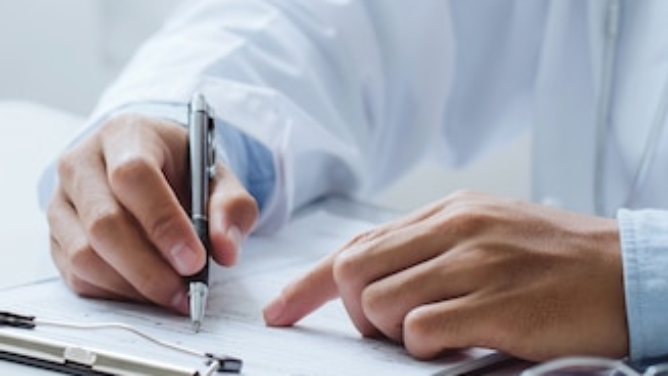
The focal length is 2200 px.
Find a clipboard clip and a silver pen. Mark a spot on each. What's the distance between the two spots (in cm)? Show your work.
Clipboard clip: at (99, 358), depth ≈ 113.4 cm
Silver pen: at (201, 195), depth ≈ 128.5 cm
Gap across the image ≈ 10.3 cm
Depth gap = 128.5 − 113.4 = 15.1 cm
Straight-line distance = √(gap across the image² + depth gap²) = √(10.3² + 15.1²) = 18.3 cm
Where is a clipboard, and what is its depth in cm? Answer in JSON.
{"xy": [223, 342], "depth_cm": 116.5}
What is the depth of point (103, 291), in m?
1.252
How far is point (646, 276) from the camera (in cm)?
115.3
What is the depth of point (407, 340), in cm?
114.7
